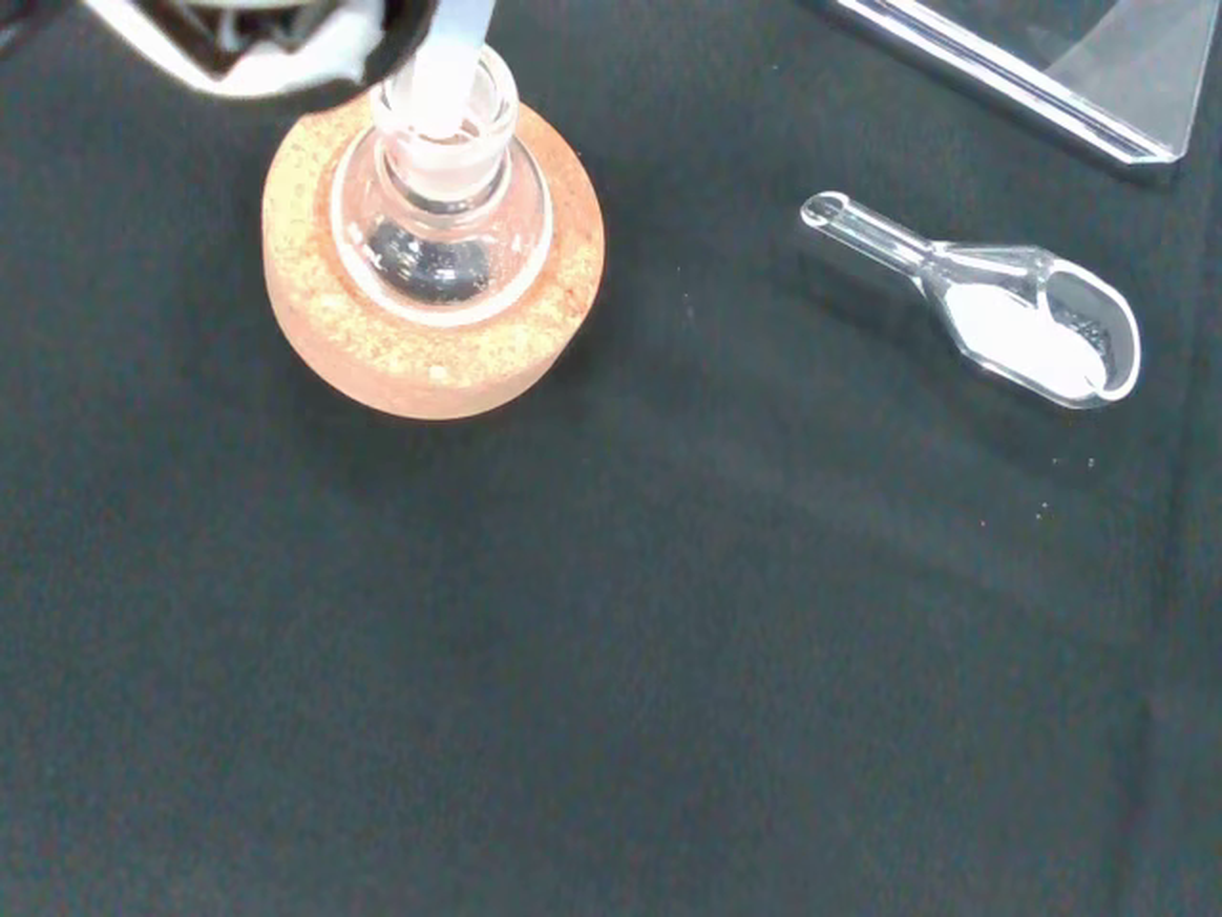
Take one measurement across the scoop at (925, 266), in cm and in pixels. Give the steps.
Real span: about 10.8 cm
Edges: (803, 207), (1138, 368)
Span in the image = sqrt((1138 - 803)^2 + (368 - 207)^2) = 372 px
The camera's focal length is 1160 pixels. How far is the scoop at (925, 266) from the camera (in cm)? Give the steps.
Depth = focal length * real span / span in the image = 1160 * 10.8 / 372 = 33.7 cm
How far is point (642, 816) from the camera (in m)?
0.281
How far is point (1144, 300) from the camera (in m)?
0.364
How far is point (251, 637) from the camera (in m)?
0.265
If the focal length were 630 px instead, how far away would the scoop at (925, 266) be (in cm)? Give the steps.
Depth = focal length * real span / span in the image = 630 * 10.8 / 372 = 18.3 cm
